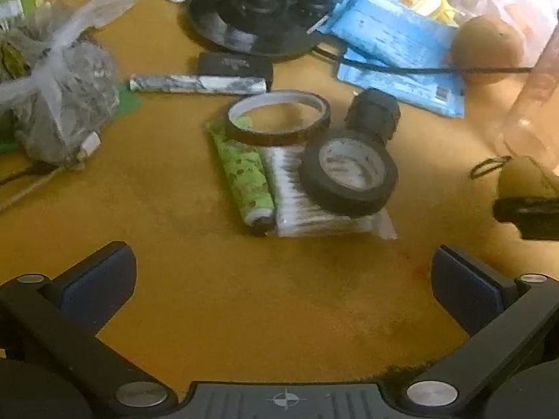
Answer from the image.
(1) The green tube is the destination. Which way should the black tape roll be pushed: left or right?
Solution: Left
(2) Is the black adapter positioned on the right or on the left of the brown fruit near (488,42), as seen in the image?
Solution: Left
(3) In terms of width, is the black adapter larger than 2cm? (yes/no)
Solution: Yes
